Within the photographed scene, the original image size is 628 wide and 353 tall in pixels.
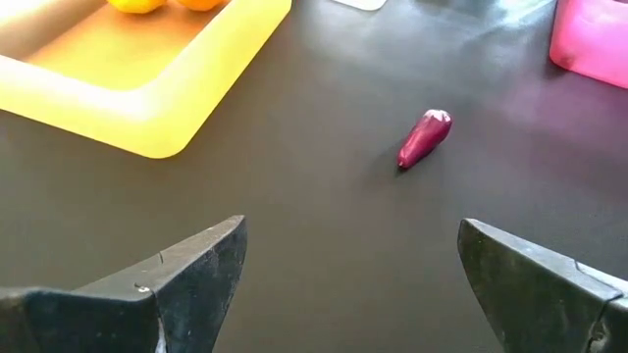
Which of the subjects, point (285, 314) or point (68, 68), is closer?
point (285, 314)

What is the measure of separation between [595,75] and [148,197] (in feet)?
1.35

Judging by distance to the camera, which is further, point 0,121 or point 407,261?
point 0,121

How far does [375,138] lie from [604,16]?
231 mm

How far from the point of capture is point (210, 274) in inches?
3.22

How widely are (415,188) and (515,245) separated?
14.5 centimetres

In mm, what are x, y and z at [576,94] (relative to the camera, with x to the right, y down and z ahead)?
(247, -81, 299)

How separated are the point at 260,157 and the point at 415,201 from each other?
11.3cm

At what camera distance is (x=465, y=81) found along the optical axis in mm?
298

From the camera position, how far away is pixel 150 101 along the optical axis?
0.18 m

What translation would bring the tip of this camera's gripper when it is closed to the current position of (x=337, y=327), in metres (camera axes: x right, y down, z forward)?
(0.001, 0.060, 0.060)

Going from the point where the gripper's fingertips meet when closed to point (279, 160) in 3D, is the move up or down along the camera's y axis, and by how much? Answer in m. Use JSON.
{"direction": "up", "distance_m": 0.033}

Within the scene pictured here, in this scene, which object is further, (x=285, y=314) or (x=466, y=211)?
(x=466, y=211)

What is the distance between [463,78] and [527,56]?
0.09m

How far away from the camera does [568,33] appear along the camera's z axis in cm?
29.7

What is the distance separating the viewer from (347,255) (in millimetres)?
193

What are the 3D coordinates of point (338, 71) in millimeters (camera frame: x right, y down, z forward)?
(19, -100, 292)

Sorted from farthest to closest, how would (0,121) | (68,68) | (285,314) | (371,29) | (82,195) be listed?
(371,29) > (68,68) > (0,121) > (82,195) > (285,314)

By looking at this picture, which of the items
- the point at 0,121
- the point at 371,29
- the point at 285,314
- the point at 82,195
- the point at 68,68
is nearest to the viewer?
the point at 285,314

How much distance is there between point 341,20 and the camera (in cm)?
34.2

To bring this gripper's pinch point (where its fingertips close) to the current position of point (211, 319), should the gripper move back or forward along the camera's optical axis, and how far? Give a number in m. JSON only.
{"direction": "back", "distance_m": 0.026}

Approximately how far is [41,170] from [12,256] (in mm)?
59

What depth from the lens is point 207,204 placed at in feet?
0.67

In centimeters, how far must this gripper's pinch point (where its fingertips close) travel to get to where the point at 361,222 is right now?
9.9

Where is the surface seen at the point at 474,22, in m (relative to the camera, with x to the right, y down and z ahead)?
(0.181, -0.182, 0.362)

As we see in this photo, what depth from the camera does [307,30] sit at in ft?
1.07

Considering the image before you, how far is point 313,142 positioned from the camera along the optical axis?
24.1 cm
